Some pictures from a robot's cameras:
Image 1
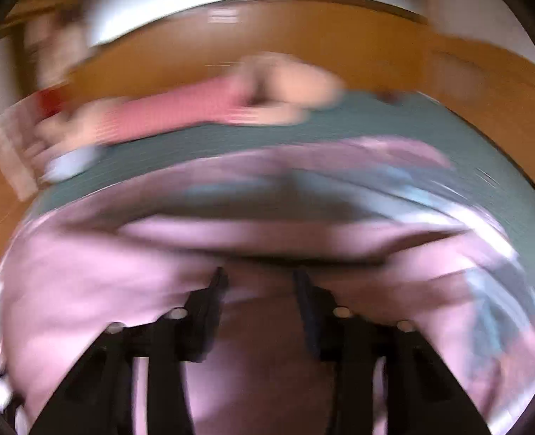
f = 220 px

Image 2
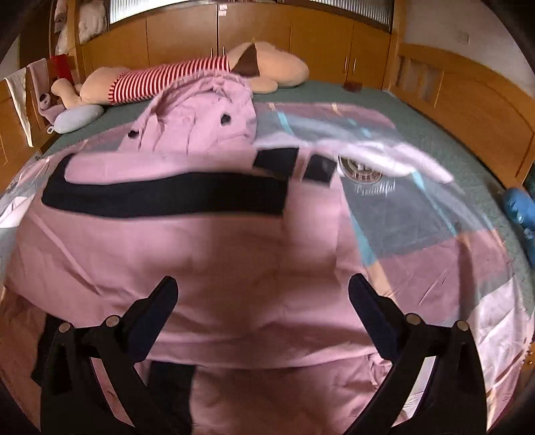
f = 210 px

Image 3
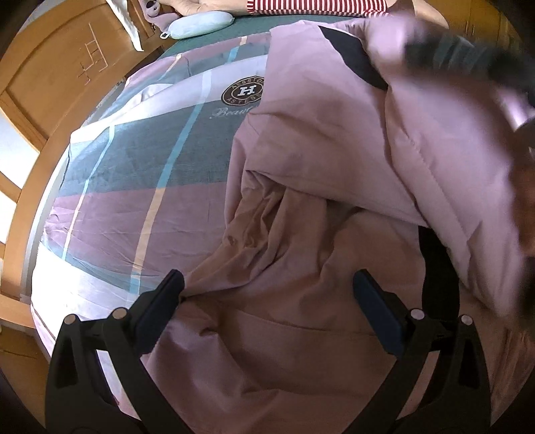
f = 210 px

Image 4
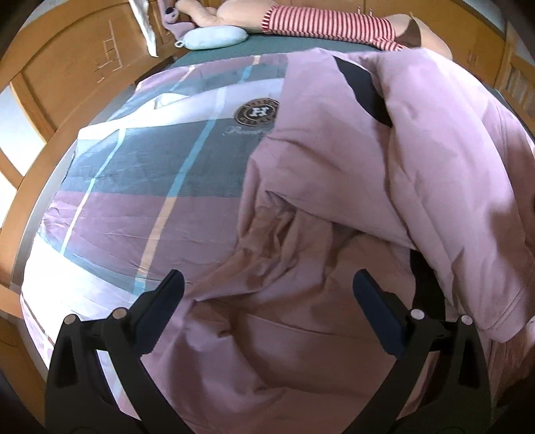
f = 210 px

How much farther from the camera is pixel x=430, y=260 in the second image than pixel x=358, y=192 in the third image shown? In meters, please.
0.081
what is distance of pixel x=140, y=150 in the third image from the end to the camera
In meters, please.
0.282
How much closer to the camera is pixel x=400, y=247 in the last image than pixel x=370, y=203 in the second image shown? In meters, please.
0.121
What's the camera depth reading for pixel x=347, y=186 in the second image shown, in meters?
0.284
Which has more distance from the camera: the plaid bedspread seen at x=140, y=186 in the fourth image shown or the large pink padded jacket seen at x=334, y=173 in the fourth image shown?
plaid bedspread
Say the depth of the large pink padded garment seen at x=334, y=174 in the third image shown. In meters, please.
0.119
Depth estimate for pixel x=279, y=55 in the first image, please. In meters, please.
0.547
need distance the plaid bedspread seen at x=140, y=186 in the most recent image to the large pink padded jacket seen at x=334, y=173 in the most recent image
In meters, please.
0.244
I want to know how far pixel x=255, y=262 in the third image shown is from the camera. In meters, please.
0.109
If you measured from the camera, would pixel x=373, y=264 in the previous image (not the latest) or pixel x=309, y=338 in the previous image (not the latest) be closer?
pixel x=309, y=338 in the previous image (not the latest)
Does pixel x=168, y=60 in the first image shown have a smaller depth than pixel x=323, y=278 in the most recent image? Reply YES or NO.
NO
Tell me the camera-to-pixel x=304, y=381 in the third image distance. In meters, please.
0.074
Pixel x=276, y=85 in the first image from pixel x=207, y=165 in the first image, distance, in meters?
0.388
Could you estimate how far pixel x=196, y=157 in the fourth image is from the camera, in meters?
0.256
